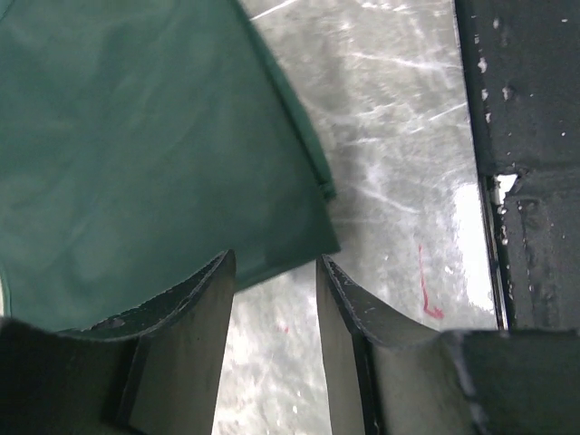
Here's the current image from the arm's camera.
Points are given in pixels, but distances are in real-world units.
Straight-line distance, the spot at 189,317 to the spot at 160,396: 20mm.
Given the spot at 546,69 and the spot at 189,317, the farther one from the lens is the spot at 546,69.
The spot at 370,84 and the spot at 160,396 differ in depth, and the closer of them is the spot at 160,396.
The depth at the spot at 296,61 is 192mm.
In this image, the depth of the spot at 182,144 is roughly 215mm.
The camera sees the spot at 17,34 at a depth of 236mm.
